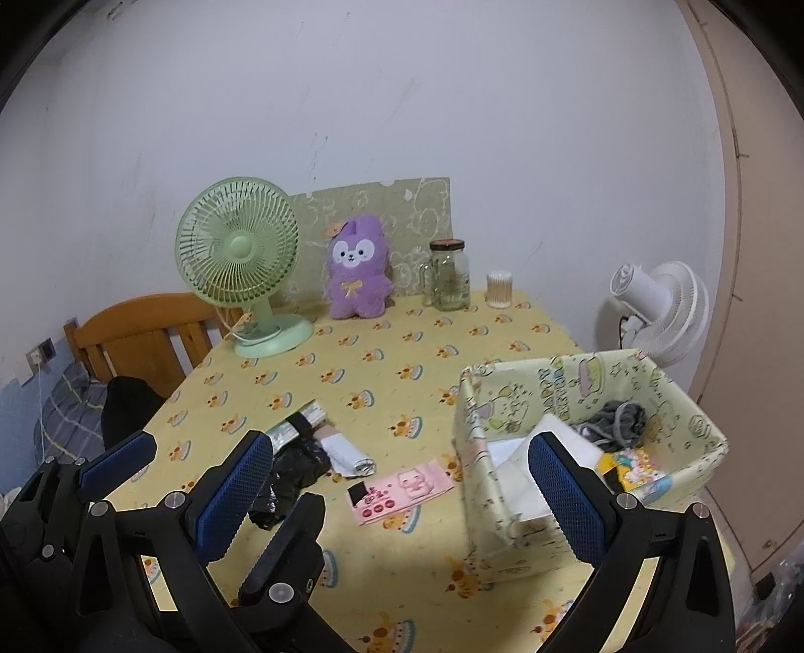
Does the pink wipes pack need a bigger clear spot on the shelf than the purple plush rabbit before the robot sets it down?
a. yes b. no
b.
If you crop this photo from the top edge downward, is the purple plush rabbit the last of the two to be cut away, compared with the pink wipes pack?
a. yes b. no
b.
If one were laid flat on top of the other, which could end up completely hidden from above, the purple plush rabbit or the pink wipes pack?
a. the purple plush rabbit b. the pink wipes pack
b.
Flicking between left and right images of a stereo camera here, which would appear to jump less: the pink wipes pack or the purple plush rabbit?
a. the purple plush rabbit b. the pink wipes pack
a.
